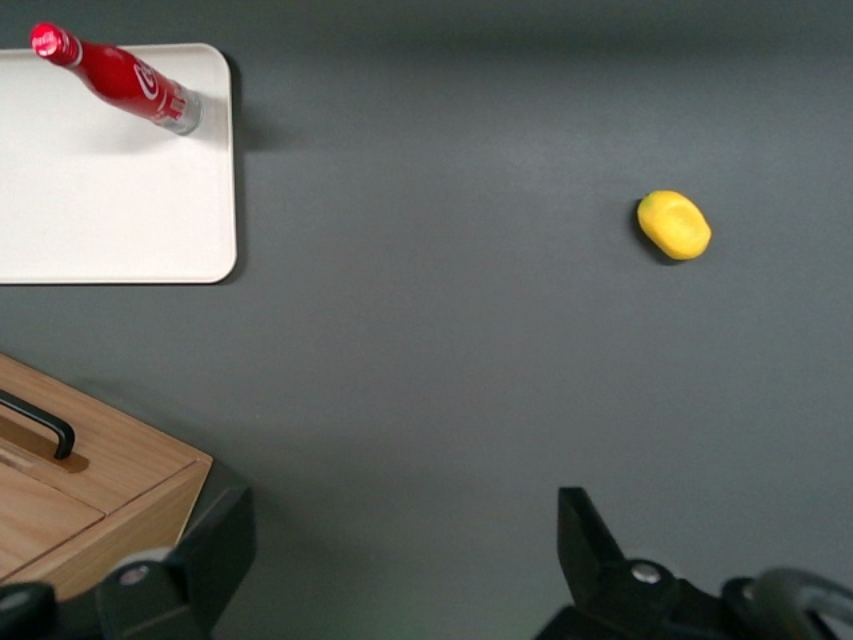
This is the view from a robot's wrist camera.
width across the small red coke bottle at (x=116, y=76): 1.9 in
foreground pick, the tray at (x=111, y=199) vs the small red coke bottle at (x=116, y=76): The small red coke bottle
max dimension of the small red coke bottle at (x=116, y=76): 7.0 in
